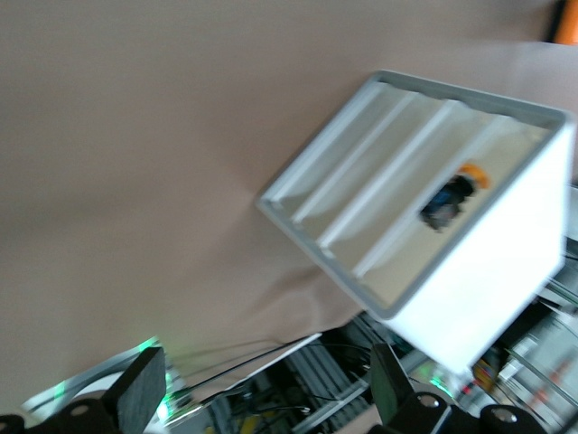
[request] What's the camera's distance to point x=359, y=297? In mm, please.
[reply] 379 millimeters
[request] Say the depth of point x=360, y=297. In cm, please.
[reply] 37.9 centimeters
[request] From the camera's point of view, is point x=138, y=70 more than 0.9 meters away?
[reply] no
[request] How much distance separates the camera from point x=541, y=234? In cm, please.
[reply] 45.4 centimeters
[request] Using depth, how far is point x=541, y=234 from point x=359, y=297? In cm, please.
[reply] 27.1 centimeters
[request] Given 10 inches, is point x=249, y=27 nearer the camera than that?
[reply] no
